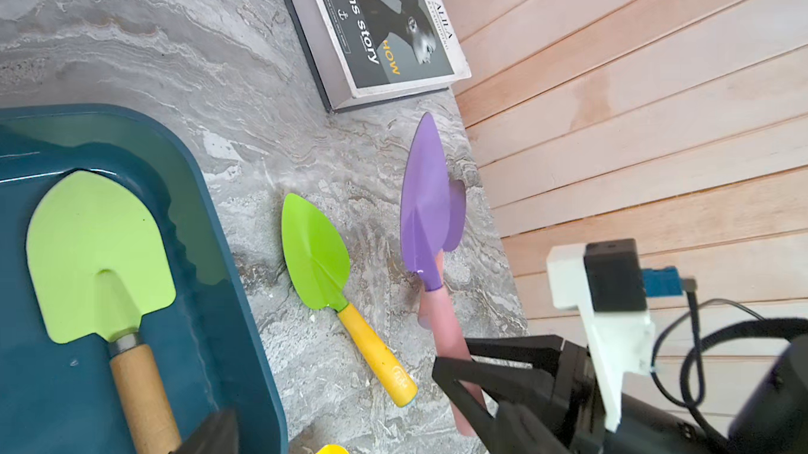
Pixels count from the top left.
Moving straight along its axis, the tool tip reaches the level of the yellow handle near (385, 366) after 0.198 m.
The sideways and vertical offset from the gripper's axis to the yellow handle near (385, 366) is 0.018 m to the right and 0.205 m down.
